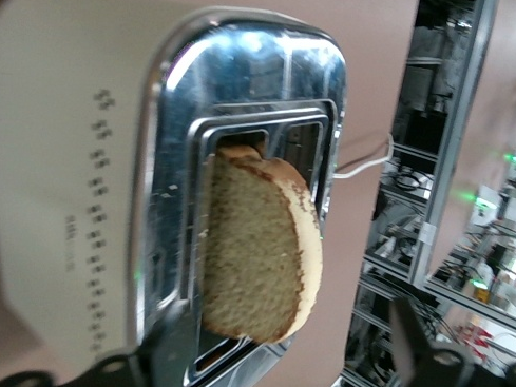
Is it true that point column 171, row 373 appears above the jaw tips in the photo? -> no
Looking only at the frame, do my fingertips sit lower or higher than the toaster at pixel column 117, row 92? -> lower
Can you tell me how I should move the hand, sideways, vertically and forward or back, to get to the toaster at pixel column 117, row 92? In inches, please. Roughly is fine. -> 3 inches to the left; 3 inches up; 0 inches forward
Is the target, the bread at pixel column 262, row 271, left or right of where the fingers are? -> left
